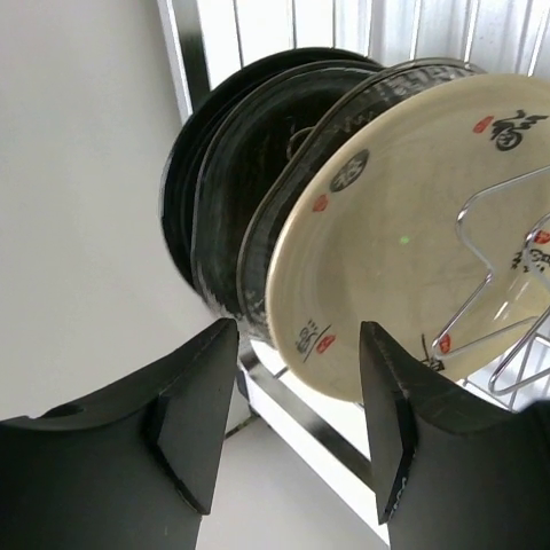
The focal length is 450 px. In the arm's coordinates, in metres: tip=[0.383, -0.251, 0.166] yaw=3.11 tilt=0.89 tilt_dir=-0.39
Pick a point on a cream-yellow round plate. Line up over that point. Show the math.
Cream-yellow round plate: pixel (370, 251)
Where the gripper would land: (418, 261)
Offset right in the picture ≈ -0.009 m
Offset up in the picture ≈ 0.009 m
Picture right, in the arm's axes = (cos(yaw), sin(yaw)) = (cos(3.11), sin(3.11)) = (-1.000, 0.032)
Picture up, in the arm's axes = (-sin(yaw), cos(yaw)) = (-0.032, -1.000)
Move = offset right × picture right + offset up × picture up = -0.009 × (-1.000, 0.032) + 0.009 × (-0.032, -1.000) = (0.009, -0.009) m
Target = tip + move = (0.383, -0.251) + (0.009, -0.009) = (0.392, -0.260) m
Length of the move = √(0.009² + (-0.009)²) = 0.013 m
Already lined up (within 0.02 m)? 0.013 < 0.02, so yes
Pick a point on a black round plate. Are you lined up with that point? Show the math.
Black round plate: pixel (191, 142)
Where the gripper would land: (418, 261)
Offset right in the picture ≈ -0.085 m
Offset up in the picture ≈ 0.039 m
Picture right, in the arm's axes = (cos(yaw), sin(yaw)) = (cos(3.11), sin(3.11)) = (-1.000, 0.032)
Picture up, in the arm's axes = (-sin(yaw), cos(yaw)) = (-0.032, -1.000)
Move = offset right × picture right + offset up × picture up = -0.085 × (-1.000, 0.032) + 0.039 × (-0.032, -1.000) = (0.084, -0.042) m
Target = tip + move = (0.383, -0.251) + (0.084, -0.042) = (0.467, -0.293) m
Length of the move = √(0.084² + (-0.042)²) = 0.094 m
Lined up (within 0.02 m)? 0.094 ≥ 0.02, so no
